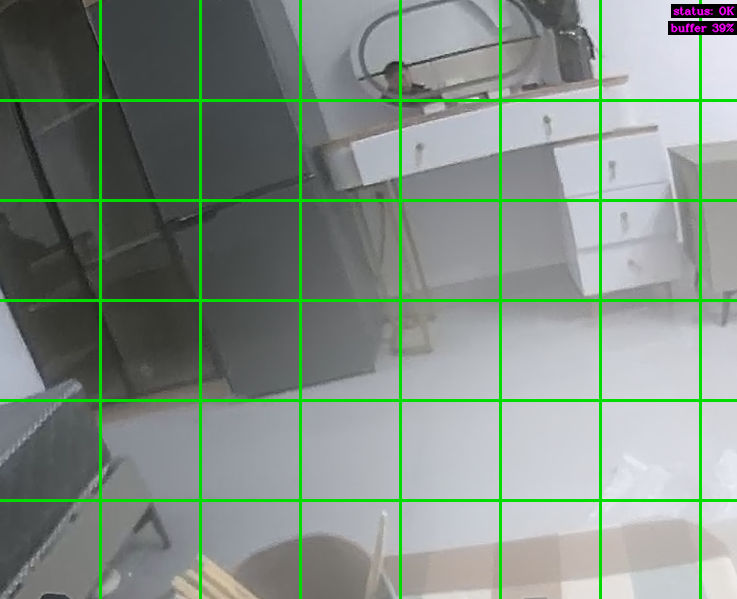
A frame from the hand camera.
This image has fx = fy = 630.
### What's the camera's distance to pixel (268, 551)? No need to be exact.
About 0.4 m

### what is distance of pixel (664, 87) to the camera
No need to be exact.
About 2.0 m

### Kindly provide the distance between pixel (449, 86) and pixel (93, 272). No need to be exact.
About 1.4 m

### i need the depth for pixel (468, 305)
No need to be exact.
About 2.3 m

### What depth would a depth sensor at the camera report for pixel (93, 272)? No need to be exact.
About 2.1 m

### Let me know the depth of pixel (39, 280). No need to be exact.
About 2.1 m

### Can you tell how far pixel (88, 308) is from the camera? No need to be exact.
About 2.1 m

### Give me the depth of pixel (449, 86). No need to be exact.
About 2.1 m

